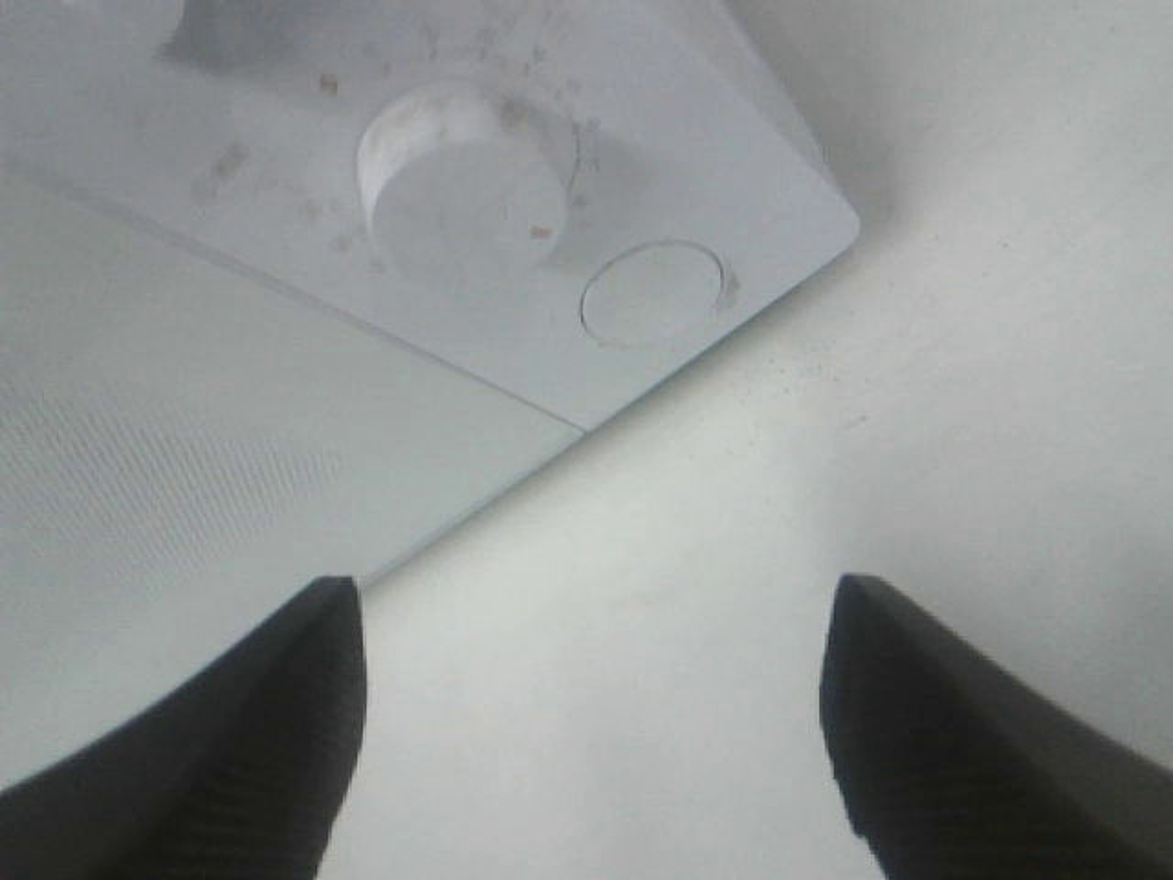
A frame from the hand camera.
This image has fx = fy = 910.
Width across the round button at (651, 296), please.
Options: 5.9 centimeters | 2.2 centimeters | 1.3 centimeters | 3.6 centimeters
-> 3.6 centimeters
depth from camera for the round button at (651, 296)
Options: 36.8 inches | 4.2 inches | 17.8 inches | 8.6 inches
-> 8.6 inches
